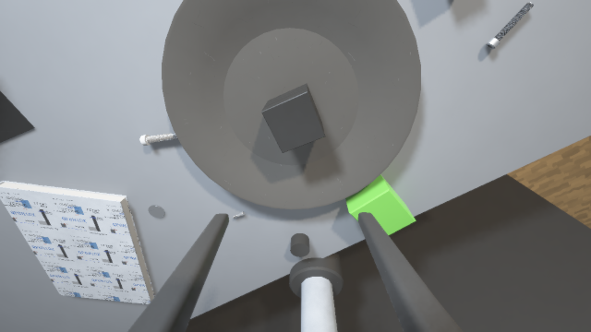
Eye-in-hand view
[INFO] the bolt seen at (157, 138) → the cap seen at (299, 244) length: 23.0 centimetres
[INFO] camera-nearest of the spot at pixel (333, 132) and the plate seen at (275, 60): the plate seen at (275, 60)
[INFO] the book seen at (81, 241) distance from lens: 34.7 centimetres
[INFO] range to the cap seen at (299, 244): 32.6 centimetres
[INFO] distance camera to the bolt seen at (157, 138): 26.5 centimetres
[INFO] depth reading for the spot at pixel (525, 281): 41.1 centimetres
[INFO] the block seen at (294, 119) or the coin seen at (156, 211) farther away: the coin
